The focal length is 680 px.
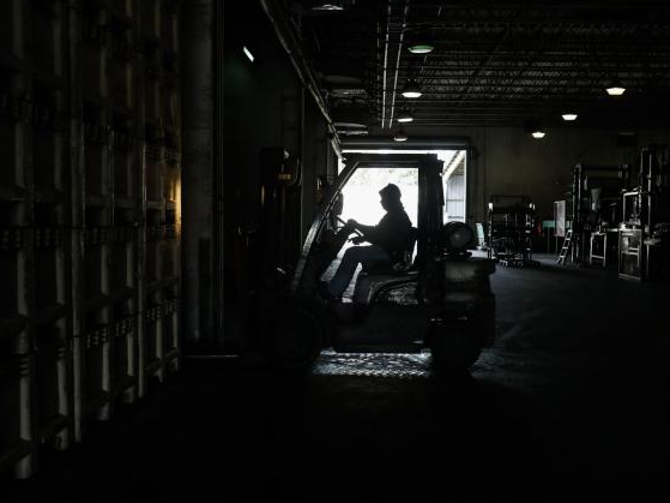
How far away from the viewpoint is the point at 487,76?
861 inches

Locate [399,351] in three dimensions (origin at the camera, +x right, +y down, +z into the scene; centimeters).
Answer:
(63, 97, 660)

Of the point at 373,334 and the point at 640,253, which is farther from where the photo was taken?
the point at 640,253

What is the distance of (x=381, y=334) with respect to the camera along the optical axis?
689cm

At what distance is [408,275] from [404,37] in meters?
11.5

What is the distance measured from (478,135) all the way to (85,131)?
90.1 ft

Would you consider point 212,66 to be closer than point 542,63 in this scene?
Yes

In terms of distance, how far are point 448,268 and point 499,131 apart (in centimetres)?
2507

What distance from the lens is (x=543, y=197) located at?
3019cm

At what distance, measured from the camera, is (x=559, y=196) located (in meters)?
30.2

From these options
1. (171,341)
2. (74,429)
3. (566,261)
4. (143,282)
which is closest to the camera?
(74,429)

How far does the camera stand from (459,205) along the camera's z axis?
33.7 m

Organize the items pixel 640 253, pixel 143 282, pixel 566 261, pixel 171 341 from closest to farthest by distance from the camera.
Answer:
pixel 143 282
pixel 171 341
pixel 640 253
pixel 566 261

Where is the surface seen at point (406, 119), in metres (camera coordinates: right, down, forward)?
(2.55, -4.66, 23.95)

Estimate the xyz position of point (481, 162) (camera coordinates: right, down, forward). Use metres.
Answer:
(6.54, -3.96, 30.19)

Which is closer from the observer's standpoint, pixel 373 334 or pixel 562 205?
pixel 373 334

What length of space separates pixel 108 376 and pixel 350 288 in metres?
8.27

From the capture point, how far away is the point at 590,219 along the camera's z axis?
2214cm

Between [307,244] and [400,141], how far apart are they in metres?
23.4

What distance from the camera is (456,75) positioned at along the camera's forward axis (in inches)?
858

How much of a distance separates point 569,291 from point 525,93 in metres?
12.3

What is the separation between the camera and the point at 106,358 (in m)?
4.84

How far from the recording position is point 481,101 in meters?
25.6
